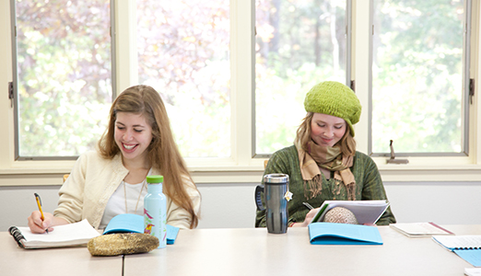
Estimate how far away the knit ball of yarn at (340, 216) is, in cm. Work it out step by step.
Edge pixels: (323, 220), (358, 223)
Physical size ≈ 12.2 cm
Size in pixels = sqrt((358 - 323)^2 + (223 - 220)^2) = 35 px
Focal length ≈ 1050 px
Distance = focal length * physical size / size in pixels = 1050 * 12.2 / 35 = 366.0 cm
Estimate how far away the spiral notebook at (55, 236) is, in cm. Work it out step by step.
Edge pixels: (14, 239), (97, 231)
Physical size ≈ 27.8 cm
Size in pixels = sqrt((97 - 14)^2 + (239 - 231)^2) = 83 px
Distance = focal length * physical size / size in pixels = 1050 * 27.8 / 83 = 351.7 cm
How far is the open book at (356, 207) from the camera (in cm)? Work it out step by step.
Edge pixels: (317, 212), (384, 212)
Physical size ≈ 23.5 cm
Size in pixels = 384 - 317 = 67 px
Distance = focal length * physical size / size in pixels = 1050 * 23.5 / 67 = 368.3 cm
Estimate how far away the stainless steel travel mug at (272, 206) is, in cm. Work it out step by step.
Edge pixels: (273, 173), (273, 233)
Physical size ≈ 20.5 cm
Size in pixels = 233 - 173 = 60 px
Distance = focal length * physical size / size in pixels = 1050 * 20.5 / 60 = 358.8 cm
